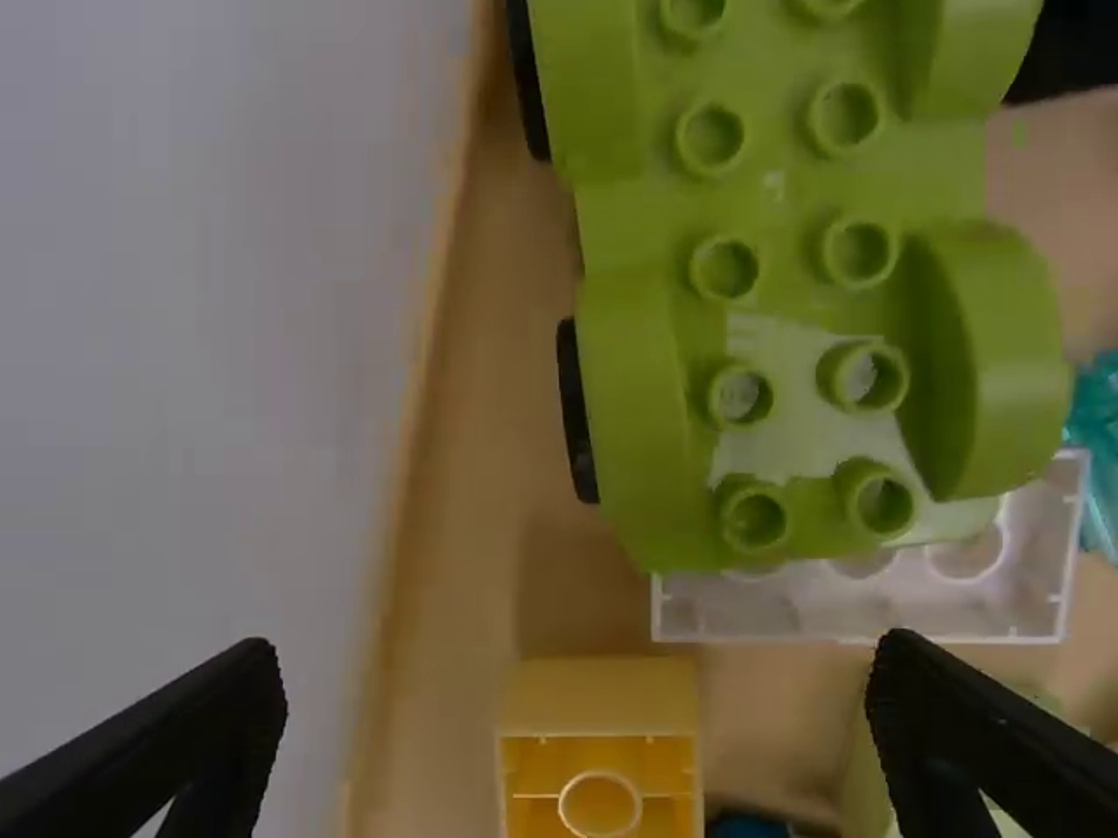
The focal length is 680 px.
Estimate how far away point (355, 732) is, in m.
0.139
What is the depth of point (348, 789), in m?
0.142
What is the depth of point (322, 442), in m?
0.125
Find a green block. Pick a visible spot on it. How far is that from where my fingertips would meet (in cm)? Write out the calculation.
Where the fingertips would meet: pixel (577, 672), depth ~ 9.5 cm
Green block: pixel (825, 370), depth ~ 9.6 cm
Ahead = object depth - fingertip depth = 9.6 - 9.5 = 0.1 cm
Right of the fingertips ~ 3.5 cm
Down from the fingertips ~ -4.2 cm
Straight-line distance = sqrt(ahead**2 + right**2 + down**2) = sqrt(0.1**2 + 3.5**2 + (-4.2)**2) = 5.5 cm
